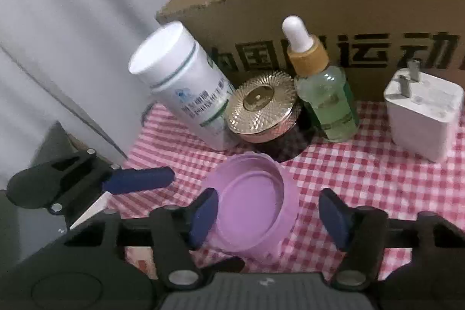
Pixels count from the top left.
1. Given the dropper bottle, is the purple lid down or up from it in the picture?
down
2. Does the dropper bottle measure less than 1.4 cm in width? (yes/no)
no
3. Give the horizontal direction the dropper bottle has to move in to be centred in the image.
left
